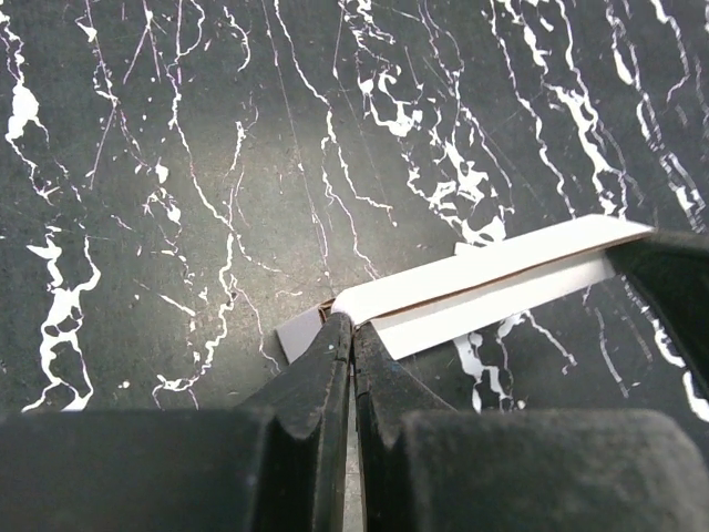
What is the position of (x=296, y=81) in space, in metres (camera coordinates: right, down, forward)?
(-0.032, -0.102, 0.266)

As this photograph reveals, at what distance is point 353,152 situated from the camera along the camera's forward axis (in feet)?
0.872

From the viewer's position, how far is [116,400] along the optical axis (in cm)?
20.9

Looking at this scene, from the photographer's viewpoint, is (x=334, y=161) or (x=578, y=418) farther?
(x=334, y=161)

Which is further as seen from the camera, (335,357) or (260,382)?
(260,382)

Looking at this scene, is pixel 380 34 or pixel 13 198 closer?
pixel 13 198

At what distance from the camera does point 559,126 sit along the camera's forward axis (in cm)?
30.8

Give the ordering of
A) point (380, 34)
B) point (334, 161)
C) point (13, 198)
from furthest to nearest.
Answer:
1. point (380, 34)
2. point (334, 161)
3. point (13, 198)

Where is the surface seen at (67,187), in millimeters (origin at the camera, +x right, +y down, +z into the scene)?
(-134, -36, 223)

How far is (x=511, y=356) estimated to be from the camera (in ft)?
0.864

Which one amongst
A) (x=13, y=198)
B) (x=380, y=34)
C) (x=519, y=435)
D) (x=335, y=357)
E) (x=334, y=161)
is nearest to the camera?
(x=519, y=435)

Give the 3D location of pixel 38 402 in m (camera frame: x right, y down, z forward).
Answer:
(-0.134, 0.058, 0.201)

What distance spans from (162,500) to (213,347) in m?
0.203

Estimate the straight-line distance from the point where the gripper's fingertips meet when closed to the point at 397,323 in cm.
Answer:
1.7

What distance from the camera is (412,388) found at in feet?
0.293

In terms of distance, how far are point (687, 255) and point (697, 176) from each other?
0.218m

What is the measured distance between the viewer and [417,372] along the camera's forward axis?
24.7cm

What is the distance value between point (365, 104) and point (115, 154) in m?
0.134

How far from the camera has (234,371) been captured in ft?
0.736

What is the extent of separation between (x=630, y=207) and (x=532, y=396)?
0.477 ft

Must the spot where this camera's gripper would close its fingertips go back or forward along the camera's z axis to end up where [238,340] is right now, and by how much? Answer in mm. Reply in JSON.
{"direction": "forward", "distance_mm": 79}

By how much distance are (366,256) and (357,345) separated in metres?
0.132

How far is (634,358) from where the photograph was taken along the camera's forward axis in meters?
0.284

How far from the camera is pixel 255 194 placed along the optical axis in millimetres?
246

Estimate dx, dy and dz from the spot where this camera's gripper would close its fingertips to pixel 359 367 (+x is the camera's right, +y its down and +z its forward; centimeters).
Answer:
(0.2, 0.3, -4.4)

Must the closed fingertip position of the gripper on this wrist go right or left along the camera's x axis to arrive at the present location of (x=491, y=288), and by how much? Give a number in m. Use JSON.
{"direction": "right", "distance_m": 0.050}
